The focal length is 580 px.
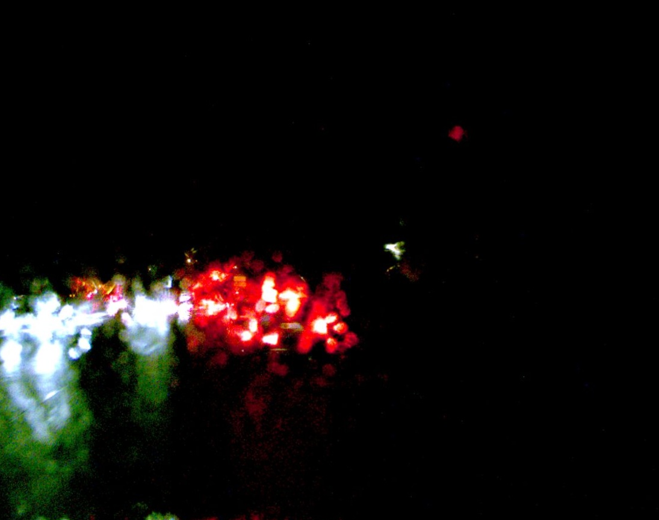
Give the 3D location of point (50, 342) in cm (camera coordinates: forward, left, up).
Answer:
(2175, 1120, -323)

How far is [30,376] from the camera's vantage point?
1100 centimetres

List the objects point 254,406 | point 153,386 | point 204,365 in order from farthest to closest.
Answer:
point 204,365
point 153,386
point 254,406

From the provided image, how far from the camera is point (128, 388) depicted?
9.85 m

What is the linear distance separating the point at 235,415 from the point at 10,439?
2.99m

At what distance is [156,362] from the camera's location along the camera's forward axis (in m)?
14.1

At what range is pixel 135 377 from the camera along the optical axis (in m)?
11.2

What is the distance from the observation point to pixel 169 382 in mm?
10492

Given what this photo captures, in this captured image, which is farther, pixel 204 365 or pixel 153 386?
pixel 204 365

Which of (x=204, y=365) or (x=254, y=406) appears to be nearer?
(x=254, y=406)

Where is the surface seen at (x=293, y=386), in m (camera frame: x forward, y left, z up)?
(10.46, 0.66, -2.22)

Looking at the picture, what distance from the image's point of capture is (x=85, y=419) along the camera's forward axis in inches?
277

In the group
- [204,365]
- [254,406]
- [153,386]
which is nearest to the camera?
[254,406]

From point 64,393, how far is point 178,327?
123ft

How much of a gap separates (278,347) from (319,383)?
2215 millimetres

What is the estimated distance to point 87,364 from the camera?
42.6 feet

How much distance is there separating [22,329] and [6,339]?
29.6 inches

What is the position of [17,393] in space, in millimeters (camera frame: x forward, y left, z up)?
(8805, 5174, -2182)

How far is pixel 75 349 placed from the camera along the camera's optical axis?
16.8m

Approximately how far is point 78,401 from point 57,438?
222cm

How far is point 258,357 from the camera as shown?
12819mm

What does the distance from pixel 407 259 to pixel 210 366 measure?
11.1 metres
